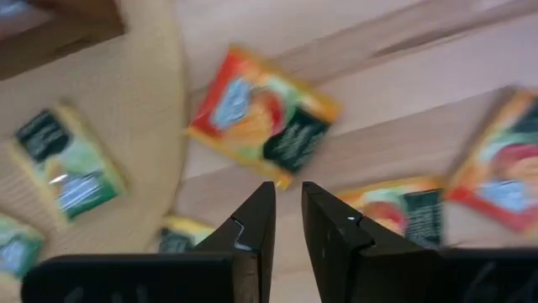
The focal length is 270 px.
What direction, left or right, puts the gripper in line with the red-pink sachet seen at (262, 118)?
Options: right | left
left

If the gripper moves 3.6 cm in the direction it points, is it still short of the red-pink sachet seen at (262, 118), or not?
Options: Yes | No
Yes

